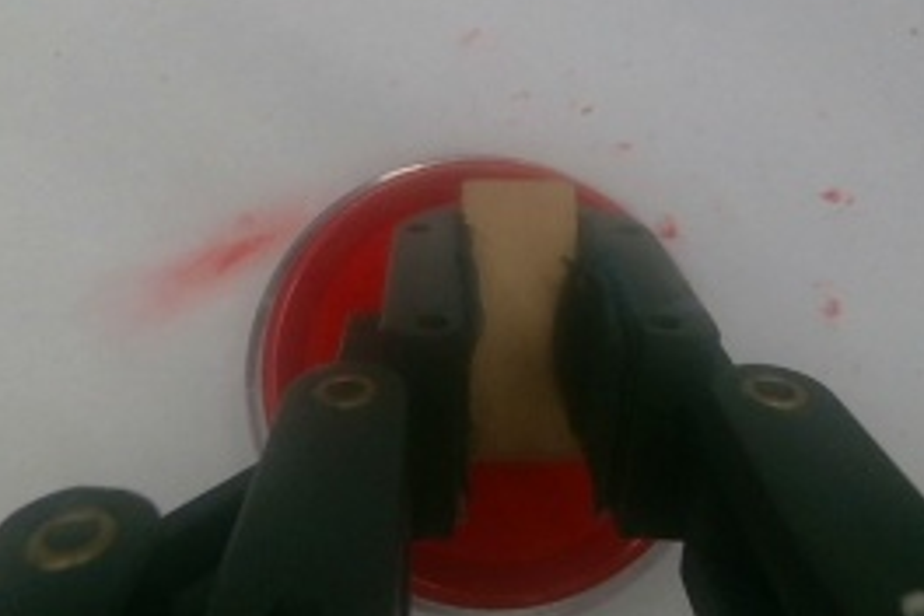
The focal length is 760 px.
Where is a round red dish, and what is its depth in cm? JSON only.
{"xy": [533, 551], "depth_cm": 11.9}
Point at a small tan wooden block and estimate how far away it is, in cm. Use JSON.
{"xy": [519, 211], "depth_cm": 10.6}
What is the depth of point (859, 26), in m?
0.184
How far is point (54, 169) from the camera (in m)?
0.148
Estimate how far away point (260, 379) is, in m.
0.125
